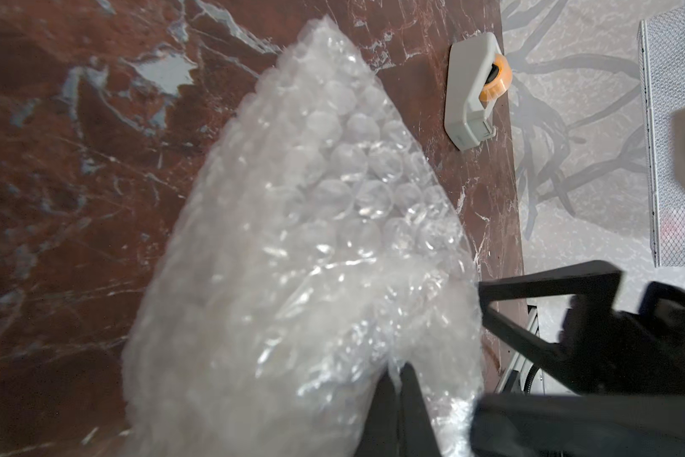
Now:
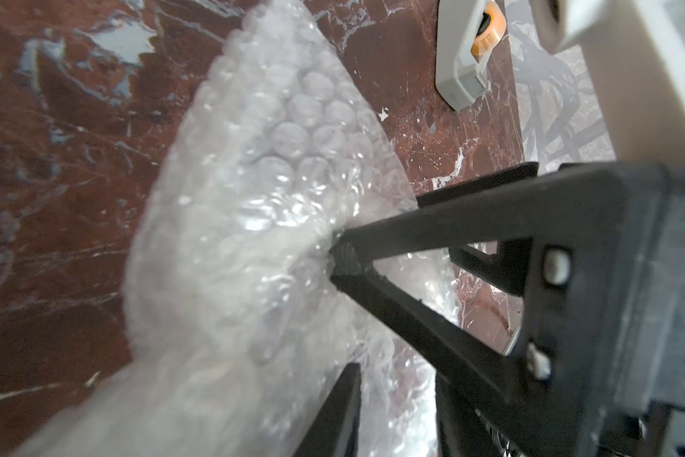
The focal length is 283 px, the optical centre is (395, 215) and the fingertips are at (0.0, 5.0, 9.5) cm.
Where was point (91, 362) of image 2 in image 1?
[90, 416]
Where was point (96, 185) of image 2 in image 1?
[120, 218]
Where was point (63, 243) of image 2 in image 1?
[78, 280]
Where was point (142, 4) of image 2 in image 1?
[187, 37]
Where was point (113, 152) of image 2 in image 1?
[142, 184]
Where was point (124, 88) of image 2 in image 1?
[160, 119]
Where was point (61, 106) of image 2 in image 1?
[96, 135]
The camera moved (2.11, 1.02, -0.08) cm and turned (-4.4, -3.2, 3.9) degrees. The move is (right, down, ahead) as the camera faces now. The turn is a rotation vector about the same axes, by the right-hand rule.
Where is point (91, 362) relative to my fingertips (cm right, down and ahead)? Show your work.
Same point in image 1: (90, 416)
Lens distortion: small
Without the rotation = (90, 416) rotated by (4.4, 3.2, -3.9) degrees = (148, 393)
Disparity in x = 148 - 91 = 57 px
Pixels from centre = 148 - 395 = -247 px
Depth = (focal length * move right - pixels from centre * move ahead) / disparity = (283 * 2.11 - (-247) * (-0.08)) / 57 = (597.13 - 19.76) / 57 = 577.37 / 57 = 10.1 cm
Right of the camera: about -10.9 cm
Down from the camera: about 4.9 cm
From the fingertips = (right, down, depth) - fingertips = (-10.9, 4.9, 10.1) - (0.0, 5.0, 9.5) = (-10.9, -0.1, 0.6) cm
Between the fingers? no
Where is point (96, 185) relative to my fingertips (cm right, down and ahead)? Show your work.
Same point in image 1: (120, 218)
Lens distortion: small
Without the rotation = (120, 218) rotated by (4.4, 3.2, -3.9) degrees = (149, 214)
Disparity in x = 149 - 96 = 53 px
Pixels from centre = 149 - 395 = -246 px
Depth = (focal length * move right - pixels from centre * move ahead) / disparity = (283 * 2.11 - (-246) * (-0.08)) / 53 = (597.13 - 19.68) / 53 = 577.45 / 53 = 10.9 cm
Right of the camera = (x - centre x) * depth / focal length = (96 - 395) * 10.9 / 283 = -11.5 cm
Down from the camera = (y - centre y) * depth / focal length = (185 - 215) * 10.9 / 283 = -1.2 cm
From the fingertips = (right, down, depth) - fingertips = (-11.5, -1.2, 10.9) - (0.0, 5.0, 9.5) = (-11.5, -6.2, 1.4) cm
Between the fingers? no
